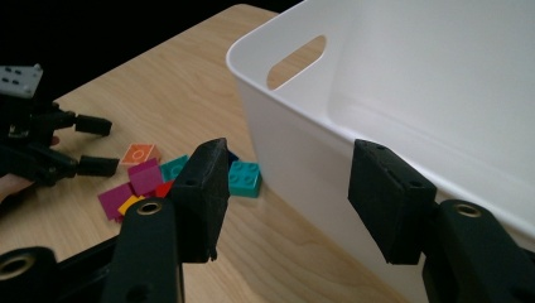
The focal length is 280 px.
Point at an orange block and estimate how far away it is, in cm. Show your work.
Position in the image: (141, 152)
Edges: (123, 156), (157, 150)
Apparent size = √((157 − 123)² + (156 − 150)²) = 35 px
True size ≈ 4.0 cm
Distance from the camera = focal length × true size ÷ apparent size = 280 × 4.0 ÷ 35 = 32.0 cm
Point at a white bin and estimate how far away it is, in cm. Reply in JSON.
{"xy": [417, 85], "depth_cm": 27.5}
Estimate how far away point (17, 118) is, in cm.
26.6
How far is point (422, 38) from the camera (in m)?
0.247
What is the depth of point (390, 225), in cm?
7.8
